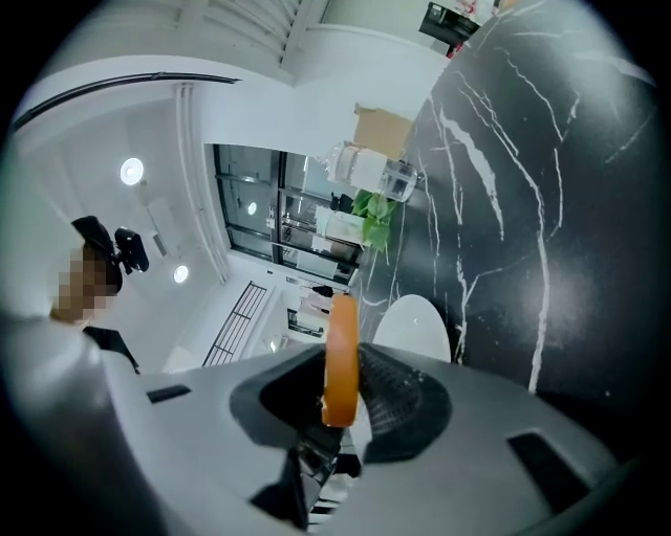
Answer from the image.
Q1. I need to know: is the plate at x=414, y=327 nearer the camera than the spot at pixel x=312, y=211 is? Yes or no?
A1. yes

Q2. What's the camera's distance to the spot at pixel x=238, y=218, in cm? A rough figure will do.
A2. 417 cm

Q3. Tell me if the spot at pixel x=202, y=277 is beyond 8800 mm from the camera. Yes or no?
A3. no

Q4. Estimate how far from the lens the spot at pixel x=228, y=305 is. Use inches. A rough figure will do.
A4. 179 in

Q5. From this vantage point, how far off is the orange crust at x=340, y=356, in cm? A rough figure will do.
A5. 9 cm

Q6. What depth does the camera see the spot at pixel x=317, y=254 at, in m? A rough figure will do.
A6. 4.48 m

